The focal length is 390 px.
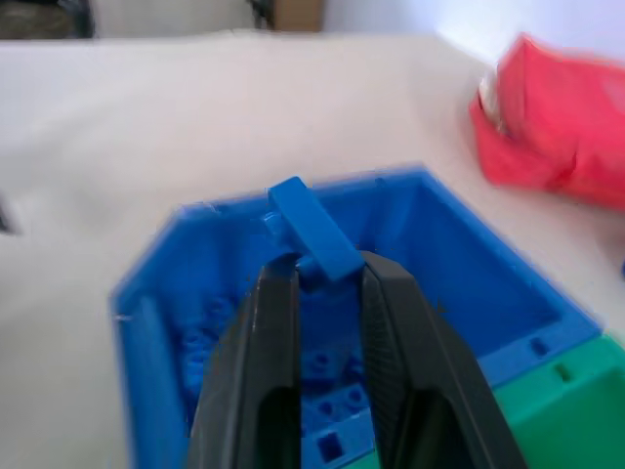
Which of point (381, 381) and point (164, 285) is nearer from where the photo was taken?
point (381, 381)

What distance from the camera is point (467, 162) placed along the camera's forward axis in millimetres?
449

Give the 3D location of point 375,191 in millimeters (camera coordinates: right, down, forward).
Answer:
(39, -24, 222)

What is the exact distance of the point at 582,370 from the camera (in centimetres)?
15.1

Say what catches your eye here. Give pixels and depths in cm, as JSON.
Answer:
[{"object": "blue block", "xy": [314, 229], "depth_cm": 9.6}]

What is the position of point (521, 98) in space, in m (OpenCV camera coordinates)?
(0.225, -0.142, 0.401)

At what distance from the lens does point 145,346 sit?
160 millimetres

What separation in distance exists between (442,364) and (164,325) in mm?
136

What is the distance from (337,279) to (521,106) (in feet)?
1.309

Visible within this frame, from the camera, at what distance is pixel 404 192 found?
0.772ft

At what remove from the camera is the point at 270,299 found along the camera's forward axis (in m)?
0.070

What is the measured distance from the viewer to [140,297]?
17.7cm

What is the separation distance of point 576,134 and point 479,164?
0.331 feet

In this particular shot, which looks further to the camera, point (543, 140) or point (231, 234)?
point (543, 140)

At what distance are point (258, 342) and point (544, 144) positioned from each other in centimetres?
39.0

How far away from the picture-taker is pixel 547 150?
35.8 cm

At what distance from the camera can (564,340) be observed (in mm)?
159

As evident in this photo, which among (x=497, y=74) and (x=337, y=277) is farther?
(x=497, y=74)
